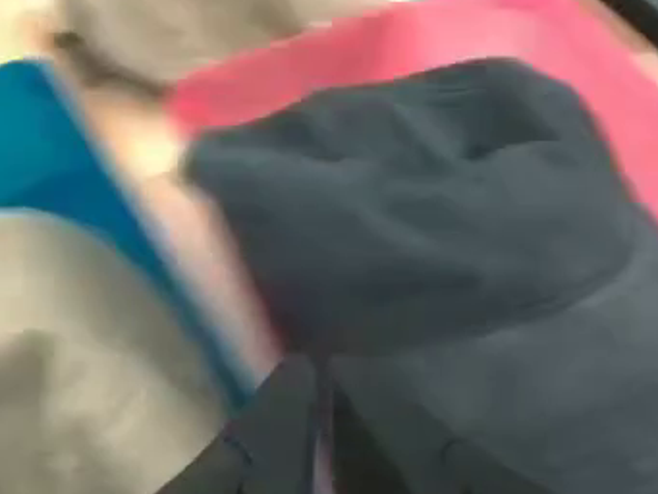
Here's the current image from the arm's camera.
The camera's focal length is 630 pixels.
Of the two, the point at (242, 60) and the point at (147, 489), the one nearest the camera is the point at (147, 489).
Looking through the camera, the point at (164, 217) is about 31.9 cm away.
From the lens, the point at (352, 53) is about 29.4 cm away.
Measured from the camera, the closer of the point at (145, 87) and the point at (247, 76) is the point at (247, 76).
